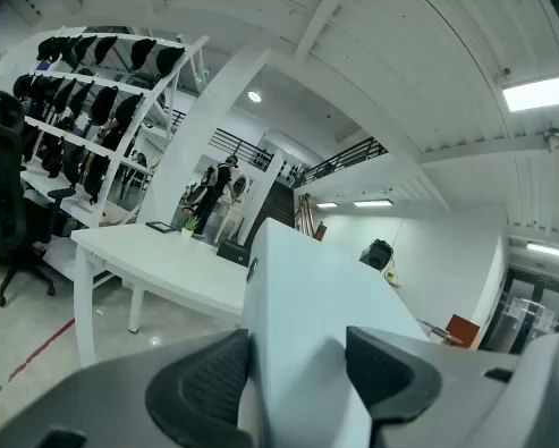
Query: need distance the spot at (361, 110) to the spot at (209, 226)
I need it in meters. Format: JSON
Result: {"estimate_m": 3.71}
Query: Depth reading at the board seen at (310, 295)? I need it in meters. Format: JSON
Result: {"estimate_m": 0.12}
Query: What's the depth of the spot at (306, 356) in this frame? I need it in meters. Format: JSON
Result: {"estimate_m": 0.08}
